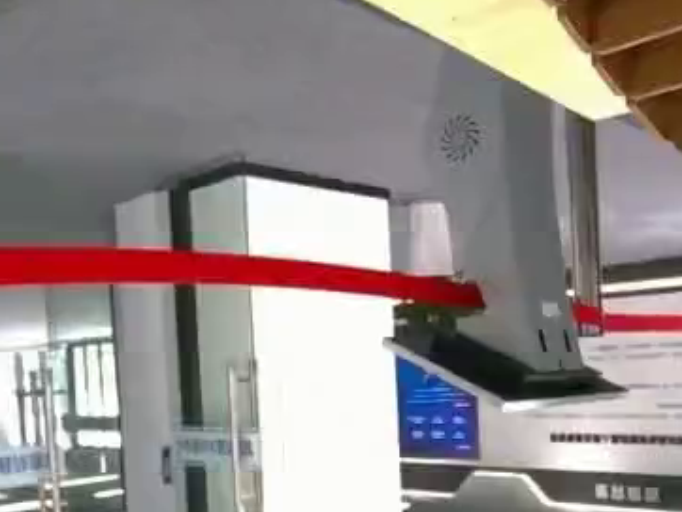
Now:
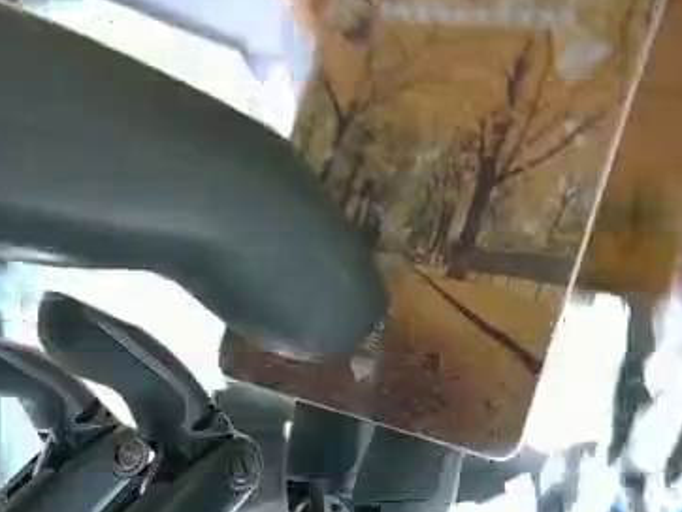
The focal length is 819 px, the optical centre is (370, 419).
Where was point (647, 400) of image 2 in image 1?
out of view
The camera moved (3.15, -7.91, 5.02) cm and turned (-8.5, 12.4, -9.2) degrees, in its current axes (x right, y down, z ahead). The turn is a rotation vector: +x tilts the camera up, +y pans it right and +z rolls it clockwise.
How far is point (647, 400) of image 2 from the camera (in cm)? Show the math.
Match in image 1: out of view, so can't triangulate
Depth ≈ 195.4 cm
